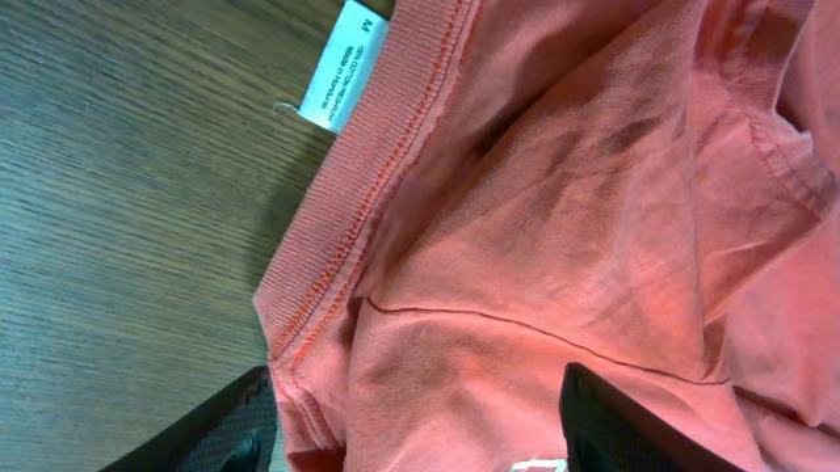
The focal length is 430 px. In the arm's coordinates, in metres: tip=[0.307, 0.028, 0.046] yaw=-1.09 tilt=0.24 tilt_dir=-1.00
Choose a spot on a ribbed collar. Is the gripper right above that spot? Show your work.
Ribbed collar: pixel (355, 209)
Where the gripper would land: (383, 277)
Gap right in the image ≈ -0.008 m
Gap up in the image ≈ 0.022 m
Image right, in the arm's axes = (cos(yaw), sin(yaw)) = (cos(-1.09), sin(-1.09)) = (0.462, -0.887)
Image up, in the arm's axes = (-sin(yaw), cos(yaw)) = (0.887, 0.462)
Move = gap right * image right + gap up * image up = -0.008 * (0.462, -0.887) + 0.022 * (0.887, 0.462) = (0.016, 0.017) m
New position = tip + move = (0.307, 0.028) + (0.016, 0.017) = (0.323, 0.045) m
Distance to move = sqrt(0.016^2 + 0.017^2) = 0.023 m
Lined up (within 0.02 m)? 0.023 >= 0.02, so no
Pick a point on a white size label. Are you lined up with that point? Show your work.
White size label: pixel (344, 64)
Where the gripper would land: (383, 277)
Gap right in the image ≈ -0.008 m
Gap up in the image ≈ 0.064 m
Image right, in the arm's axes = (cos(yaw), sin(yaw)) = (cos(-1.09), sin(-1.09)) = (0.462, -0.887)
Image up, in the arm's axes = (-sin(yaw), cos(yaw)) = (0.887, 0.462)
Move = gap right * image right + gap up * image up = -0.008 * (0.462, -0.887) + 0.064 * (0.887, 0.462) = (0.053, 0.037) m
New position = tip + move = (0.307, 0.028) + (0.053, 0.037) = (0.360, 0.065) m
Distance to move = sqrt(0.053^2 + 0.037^2) = 0.065 m
Lined up (within 0.02 m)? 0.065 >= 0.02, so no
